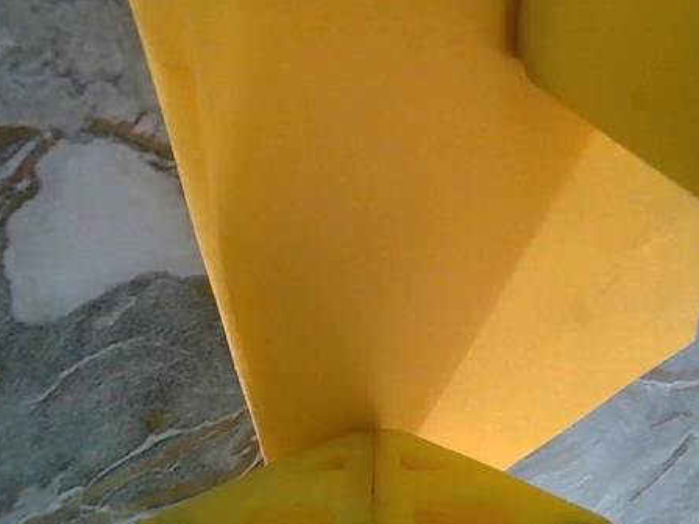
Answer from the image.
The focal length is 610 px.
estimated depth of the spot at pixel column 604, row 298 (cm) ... 11.0
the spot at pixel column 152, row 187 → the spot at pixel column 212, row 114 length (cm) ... 1.0
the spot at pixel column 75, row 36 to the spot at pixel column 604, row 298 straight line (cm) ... 9.4
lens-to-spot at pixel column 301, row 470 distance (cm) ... 7.7
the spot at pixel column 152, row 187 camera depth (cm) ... 6.2
